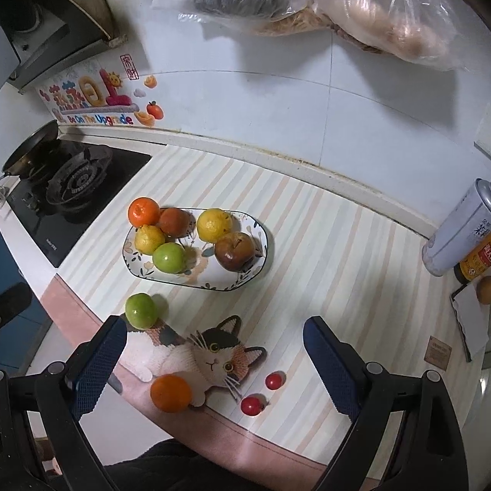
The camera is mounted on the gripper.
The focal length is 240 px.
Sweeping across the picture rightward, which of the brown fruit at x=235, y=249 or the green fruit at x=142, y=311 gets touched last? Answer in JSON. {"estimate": "the brown fruit"}
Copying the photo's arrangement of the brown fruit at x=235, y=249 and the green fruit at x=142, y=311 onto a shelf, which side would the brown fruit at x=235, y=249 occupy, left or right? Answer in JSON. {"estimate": "right"}
